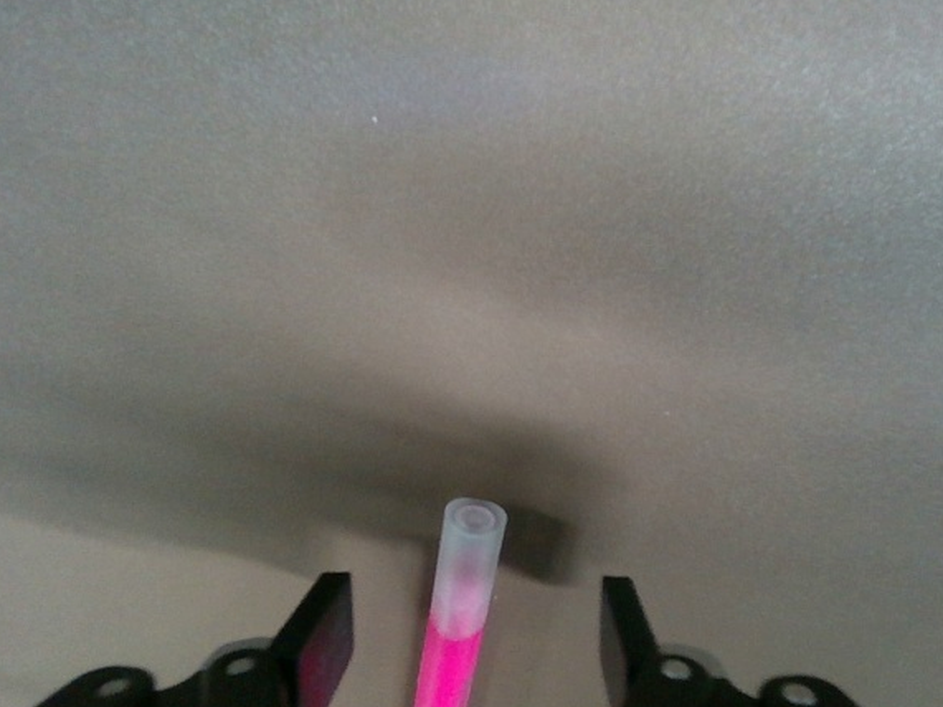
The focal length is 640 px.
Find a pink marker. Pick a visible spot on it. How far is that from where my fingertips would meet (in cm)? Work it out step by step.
Where the fingertips would meet: pixel (474, 630), depth ≈ 16.4 cm
Pink marker: pixel (474, 522), depth ≈ 15.8 cm
Ahead = object depth - fingertip depth = 15.8 - 16.4 = -0.6 cm
Right of the fingertips ≈ 0.0 cm
Down from the fingertips ≈ -2.9 cm
Total distance = sqrt(ahead^2 + right^2 + down^2) = sqrt((-0.6)^2 + 0.0^2 + (-2.9)^2) = 3.0 cm
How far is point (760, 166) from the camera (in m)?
0.125
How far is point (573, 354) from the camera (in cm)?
14.4
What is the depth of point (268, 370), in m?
0.149
